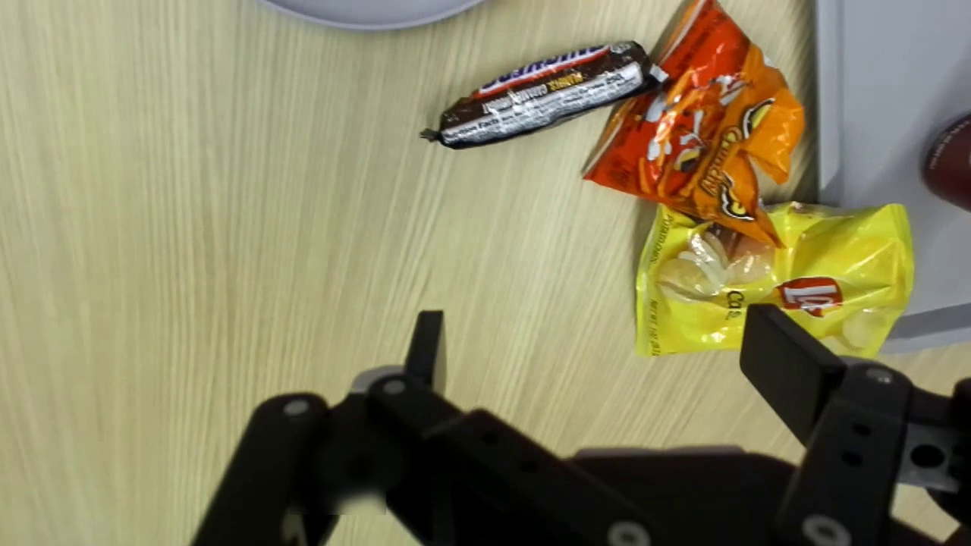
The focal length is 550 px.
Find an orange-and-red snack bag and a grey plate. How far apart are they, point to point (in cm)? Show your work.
Orange-and-red snack bag: pixel (689, 133), depth ≈ 29.2 cm
Grey plate: pixel (891, 42), depth ≈ 30.9 cm
Difference in the image plane ≈ 13.2 cm
Depth difference = 30.9 - 29.2 = 1.7 cm
Straight-line distance = √(difference in the image plane² + depth difference²) = √(13.2² + 1.7²) = 13.3 cm
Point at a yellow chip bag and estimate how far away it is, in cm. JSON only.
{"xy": [837, 274], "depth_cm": 32.5}
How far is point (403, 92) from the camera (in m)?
0.33
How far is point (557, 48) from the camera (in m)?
0.32
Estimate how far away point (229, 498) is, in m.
0.08
